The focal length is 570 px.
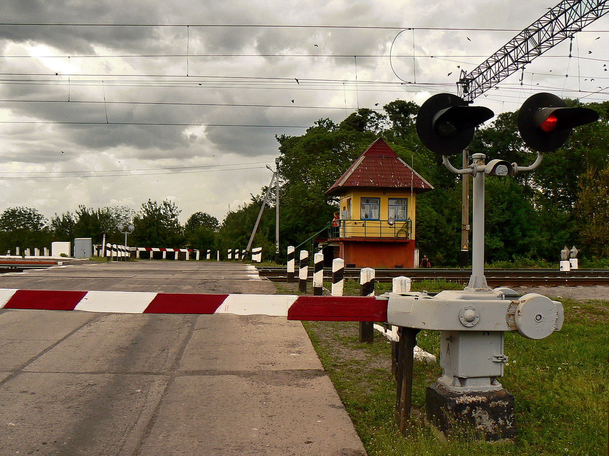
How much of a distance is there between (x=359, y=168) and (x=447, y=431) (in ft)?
109

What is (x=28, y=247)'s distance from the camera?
54188 mm

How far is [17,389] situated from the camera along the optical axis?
519 centimetres

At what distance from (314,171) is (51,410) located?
4002 centimetres

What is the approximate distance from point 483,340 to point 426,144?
1632mm

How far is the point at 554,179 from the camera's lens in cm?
5209

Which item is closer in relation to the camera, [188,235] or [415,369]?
[415,369]

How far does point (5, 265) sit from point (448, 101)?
71.1ft

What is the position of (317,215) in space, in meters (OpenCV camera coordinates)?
(1.05, -1.01, 46.06)

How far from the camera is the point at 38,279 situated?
15281mm

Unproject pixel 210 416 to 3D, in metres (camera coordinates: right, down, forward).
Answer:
(-0.74, 1.49, 4.53)

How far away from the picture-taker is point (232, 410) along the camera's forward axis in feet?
15.4

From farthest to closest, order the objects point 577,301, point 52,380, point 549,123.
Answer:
point 577,301 > point 52,380 > point 549,123

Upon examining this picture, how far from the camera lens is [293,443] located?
400 cm

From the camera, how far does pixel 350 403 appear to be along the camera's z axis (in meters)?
4.92

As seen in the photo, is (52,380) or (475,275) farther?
(52,380)

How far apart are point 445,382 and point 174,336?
4658 millimetres

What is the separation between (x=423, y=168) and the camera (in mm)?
46156

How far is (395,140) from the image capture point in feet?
163

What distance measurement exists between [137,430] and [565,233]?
4830 centimetres

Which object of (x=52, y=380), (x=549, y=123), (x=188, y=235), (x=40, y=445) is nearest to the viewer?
(x=40, y=445)

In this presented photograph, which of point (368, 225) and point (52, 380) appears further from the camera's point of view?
point (368, 225)

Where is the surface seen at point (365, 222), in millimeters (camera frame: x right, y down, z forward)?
(3748, -315, 35219)
